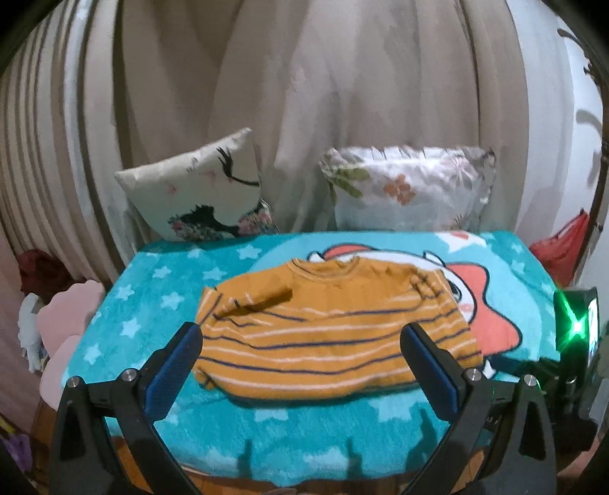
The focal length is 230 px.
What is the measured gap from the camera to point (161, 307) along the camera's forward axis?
0.406m

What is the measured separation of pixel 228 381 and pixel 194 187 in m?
0.385

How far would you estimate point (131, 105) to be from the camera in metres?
0.390

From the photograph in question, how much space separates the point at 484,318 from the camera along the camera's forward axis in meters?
0.326

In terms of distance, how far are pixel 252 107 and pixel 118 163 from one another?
39.4 centimetres

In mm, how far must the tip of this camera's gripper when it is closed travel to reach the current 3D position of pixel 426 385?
78

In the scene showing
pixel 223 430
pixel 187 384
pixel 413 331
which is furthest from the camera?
pixel 187 384

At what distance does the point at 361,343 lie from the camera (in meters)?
0.290

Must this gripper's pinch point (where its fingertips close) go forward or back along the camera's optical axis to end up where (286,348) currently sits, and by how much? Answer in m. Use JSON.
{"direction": "forward", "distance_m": 0.157}

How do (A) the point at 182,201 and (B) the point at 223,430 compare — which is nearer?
(B) the point at 223,430

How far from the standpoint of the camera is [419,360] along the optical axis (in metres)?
0.087

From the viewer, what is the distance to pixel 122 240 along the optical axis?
20.78 inches

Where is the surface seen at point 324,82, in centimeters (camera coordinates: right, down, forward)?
(5.1, -38.3, 41.7)

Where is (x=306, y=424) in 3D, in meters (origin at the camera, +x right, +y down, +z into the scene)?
(0.006, 0.208, 0.234)

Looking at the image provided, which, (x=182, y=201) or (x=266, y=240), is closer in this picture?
(x=182, y=201)

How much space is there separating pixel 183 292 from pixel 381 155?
0.540 m

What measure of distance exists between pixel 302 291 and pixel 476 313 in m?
0.336

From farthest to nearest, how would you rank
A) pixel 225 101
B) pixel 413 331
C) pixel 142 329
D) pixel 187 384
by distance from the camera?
1. pixel 225 101
2. pixel 142 329
3. pixel 187 384
4. pixel 413 331

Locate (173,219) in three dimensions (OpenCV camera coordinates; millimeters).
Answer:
(-313, -86, 508)

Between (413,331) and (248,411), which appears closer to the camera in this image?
(413,331)

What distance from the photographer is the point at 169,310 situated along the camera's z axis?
0.401 metres

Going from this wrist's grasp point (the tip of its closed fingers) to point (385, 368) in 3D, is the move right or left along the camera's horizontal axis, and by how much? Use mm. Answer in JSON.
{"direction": "right", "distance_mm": 102}

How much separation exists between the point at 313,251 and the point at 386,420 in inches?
15.00

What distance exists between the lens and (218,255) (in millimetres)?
540

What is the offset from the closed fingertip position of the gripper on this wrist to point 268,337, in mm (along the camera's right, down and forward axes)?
(-44, 77, 171)

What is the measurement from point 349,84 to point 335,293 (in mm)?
448

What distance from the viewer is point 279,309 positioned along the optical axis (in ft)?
1.209
